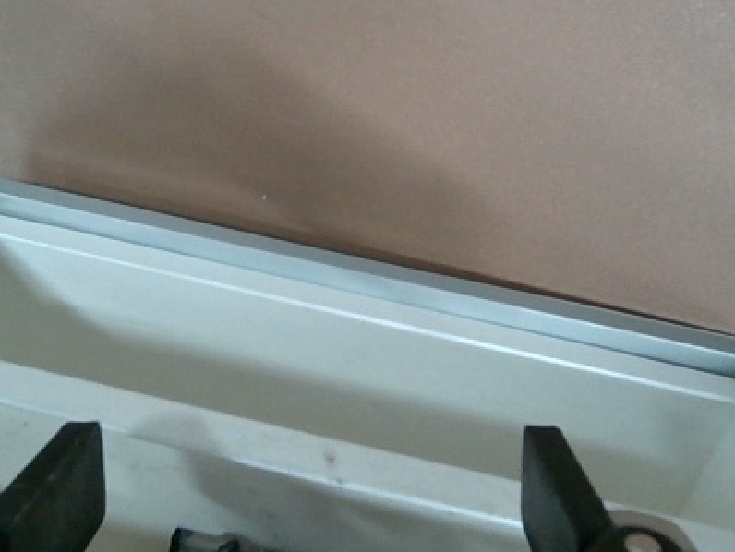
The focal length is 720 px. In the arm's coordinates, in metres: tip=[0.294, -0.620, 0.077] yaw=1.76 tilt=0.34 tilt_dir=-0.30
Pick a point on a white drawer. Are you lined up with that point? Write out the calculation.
White drawer: at (316, 355)
Spot straight below the gripper: (313, 466)
Gap right in the image ≈ -0.012 m
Gap up in the image ≈ -0.011 m, after correcting for the viewing angle (in raw pixels, the point is above the landing spot)
Image right, in the arm's axes = (cos(yaw), sin(yaw)) = (cos(1.76), sin(1.76)) = (-0.188, 0.982)
Image up, in the arm's axes = (-sin(yaw), cos(yaw)) = (-0.982, -0.188)
Move = gap right * image right + gap up * image up = -0.012 * (-0.188, 0.982) + (-0.011) * (-0.982, -0.188) = (0.013, -0.010) m
Goal = tip + move = (0.294, -0.620) + (0.013, -0.010) = (0.307, -0.630) m
Length of the move = sqrt(0.013^2 + (-0.010)^2) = 0.016 m
Lined up (within 0.02 m)? 0.016 < 0.02, so yes
